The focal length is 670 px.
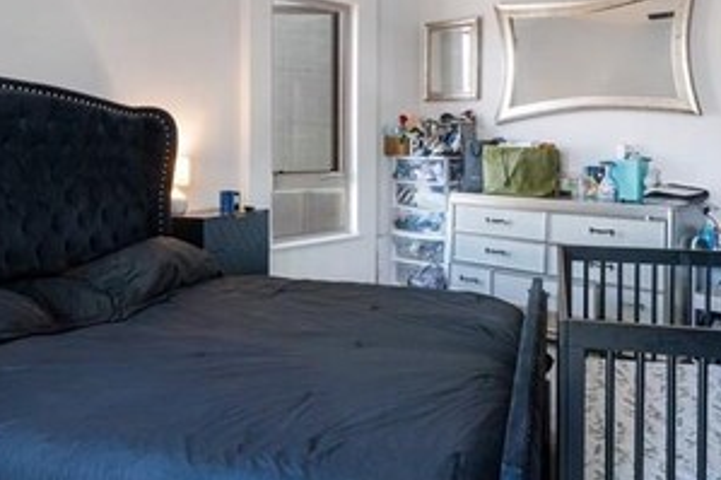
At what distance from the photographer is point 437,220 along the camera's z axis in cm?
512

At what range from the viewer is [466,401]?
6.15ft

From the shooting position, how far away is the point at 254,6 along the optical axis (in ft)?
14.3

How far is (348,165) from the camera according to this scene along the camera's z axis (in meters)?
5.23

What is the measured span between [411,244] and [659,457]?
3518mm

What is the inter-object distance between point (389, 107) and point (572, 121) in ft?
4.86

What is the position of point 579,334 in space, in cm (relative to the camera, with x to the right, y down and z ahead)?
(55, 22, 169)

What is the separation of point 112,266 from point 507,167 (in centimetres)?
261

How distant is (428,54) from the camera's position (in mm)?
5366

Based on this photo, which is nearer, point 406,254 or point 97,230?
point 97,230

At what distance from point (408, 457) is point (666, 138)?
3392mm

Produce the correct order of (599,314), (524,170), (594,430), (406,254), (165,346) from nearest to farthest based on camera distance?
(594,430)
(165,346)
(599,314)
(524,170)
(406,254)

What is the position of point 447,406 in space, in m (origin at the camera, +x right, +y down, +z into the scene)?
(0.24, 0.43, 1.84)

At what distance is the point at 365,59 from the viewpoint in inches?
200

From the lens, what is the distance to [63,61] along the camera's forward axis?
3.30 meters

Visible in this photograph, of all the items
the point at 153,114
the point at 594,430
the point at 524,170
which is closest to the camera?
the point at 594,430

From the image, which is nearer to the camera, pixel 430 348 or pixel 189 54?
pixel 430 348

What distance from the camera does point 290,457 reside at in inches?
64.9

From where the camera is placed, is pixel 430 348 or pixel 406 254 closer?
pixel 430 348

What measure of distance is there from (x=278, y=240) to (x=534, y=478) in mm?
3605

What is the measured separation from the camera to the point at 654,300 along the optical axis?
2.83 metres

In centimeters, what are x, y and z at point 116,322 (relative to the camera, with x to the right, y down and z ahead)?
(-96, 30, 280)

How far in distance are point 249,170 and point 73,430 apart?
280 cm
